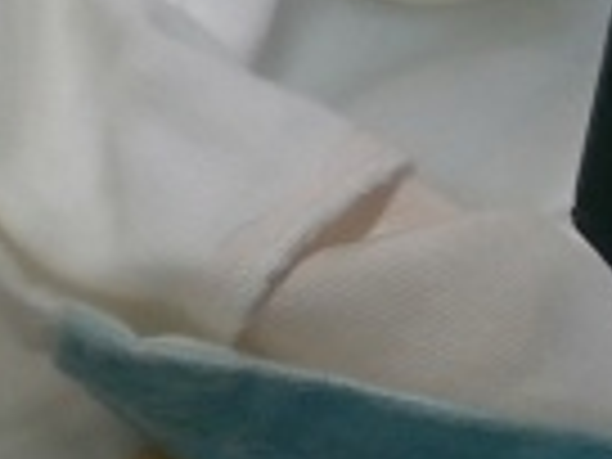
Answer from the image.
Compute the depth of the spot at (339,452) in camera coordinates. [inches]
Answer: 5.1 inches
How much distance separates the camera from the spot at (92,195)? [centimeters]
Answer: 13.1 centimeters
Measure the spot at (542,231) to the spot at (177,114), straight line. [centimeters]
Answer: 5.2 centimeters
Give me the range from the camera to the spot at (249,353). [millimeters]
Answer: 120 millimeters
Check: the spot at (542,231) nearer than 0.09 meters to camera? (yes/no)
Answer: no
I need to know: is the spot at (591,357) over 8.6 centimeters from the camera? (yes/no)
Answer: yes
